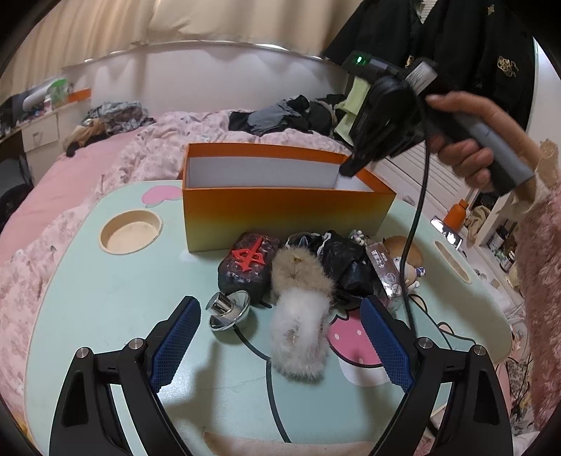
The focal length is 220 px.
From the viewpoint, the surface at (x=292, y=142) is farther than the surface at (x=232, y=150) by approximately 47cm.
As the crow flies, the surface at (x=232, y=150) to the surface at (x=347, y=90) is 147cm.
The surface at (x=202, y=266) and the surface at (x=292, y=142) sit about 67cm from each other.
As far as I can tell, the surface at (x=367, y=411) is 10cm from the camera.
distance from the surface at (x=367, y=411) to the surface at (x=107, y=295) is roughly 22cm
As for the surface at (x=107, y=295) and the surface at (x=457, y=205), the farther away is the surface at (x=457, y=205).
From where the picture was taken, the surface at (x=202, y=266) is about 18cm away.
